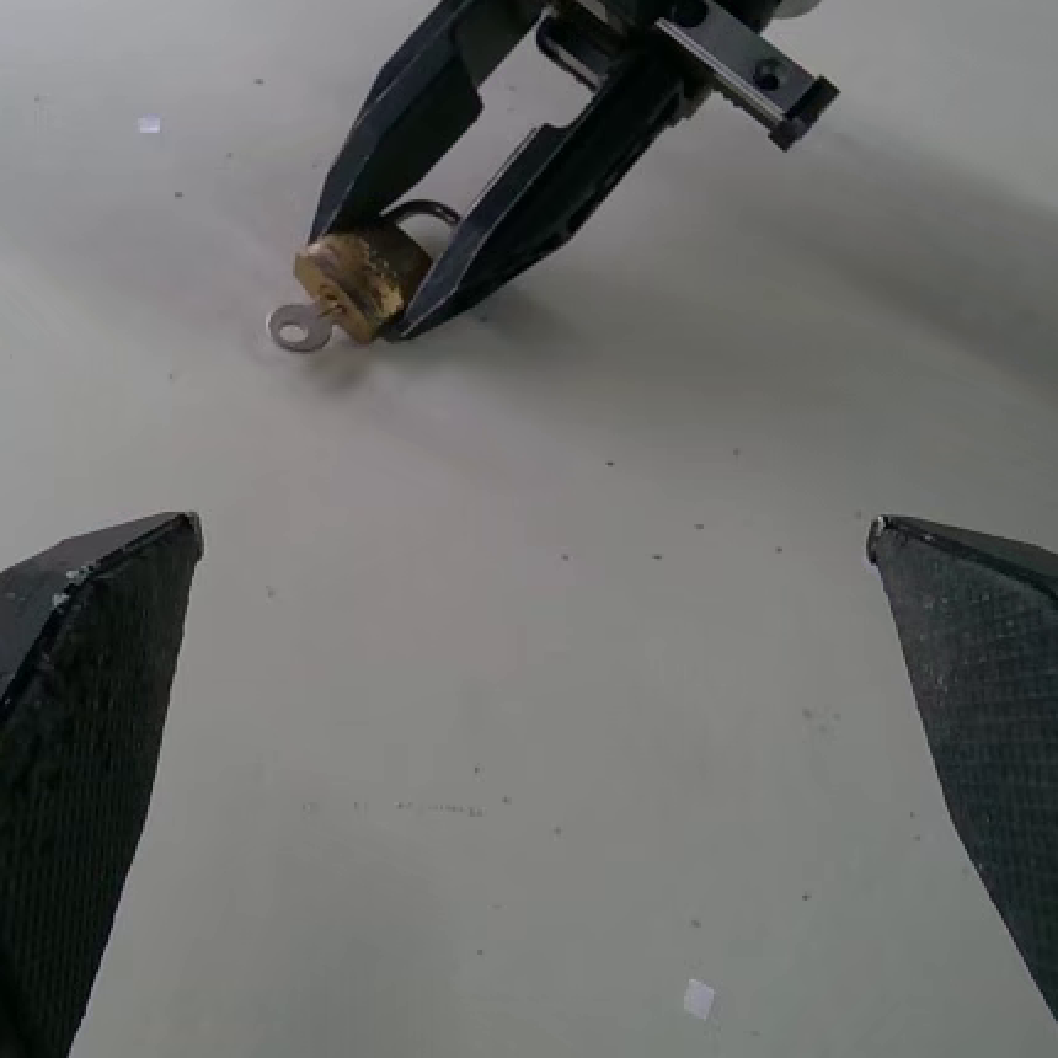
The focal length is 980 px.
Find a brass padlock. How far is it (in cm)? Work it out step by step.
Location: (362, 276)
Edge pixels: (311, 247), (408, 301)
Size in pixels = √((408 − 311)² + (301 − 247)²) = 111 px
Actual size ≈ 2.3 cm
Depth = focal length × actual size ÷ size in pixels = 980 × 2.3 ÷ 111 = 20.3 cm
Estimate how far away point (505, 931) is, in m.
0.144
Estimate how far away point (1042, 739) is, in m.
0.074
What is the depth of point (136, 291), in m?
0.205
